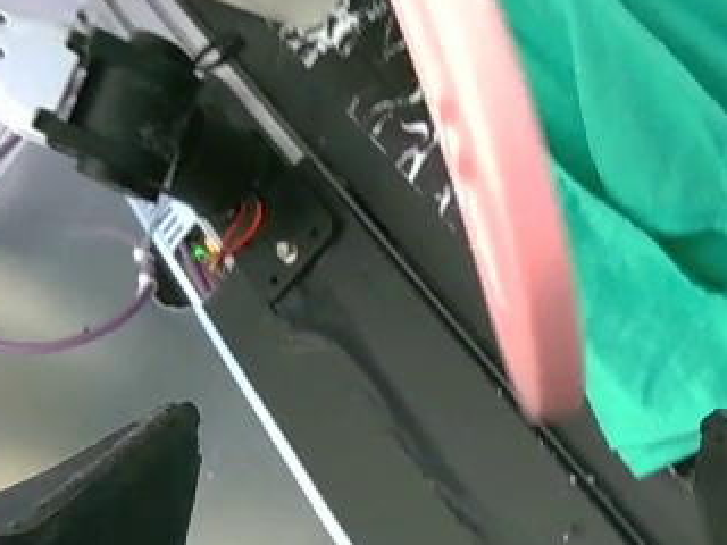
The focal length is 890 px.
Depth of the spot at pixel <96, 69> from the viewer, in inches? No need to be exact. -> 20 inches.
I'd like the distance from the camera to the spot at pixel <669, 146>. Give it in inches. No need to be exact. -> 15 inches.
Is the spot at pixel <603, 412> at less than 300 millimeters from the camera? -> Nope.
